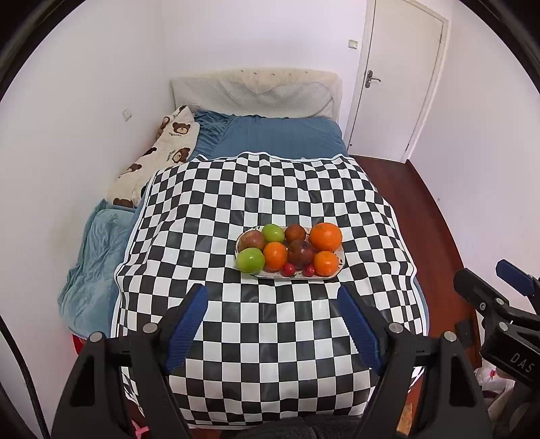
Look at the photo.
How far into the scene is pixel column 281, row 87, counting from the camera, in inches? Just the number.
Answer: 57.7
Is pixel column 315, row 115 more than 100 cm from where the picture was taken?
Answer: yep
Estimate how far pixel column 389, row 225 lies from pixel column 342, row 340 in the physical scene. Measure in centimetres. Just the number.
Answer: 38.4
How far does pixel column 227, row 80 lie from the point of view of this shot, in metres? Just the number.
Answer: 1.408
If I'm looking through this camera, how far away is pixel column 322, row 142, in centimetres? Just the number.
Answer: 138.9
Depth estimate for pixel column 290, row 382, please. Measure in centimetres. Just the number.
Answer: 32.6
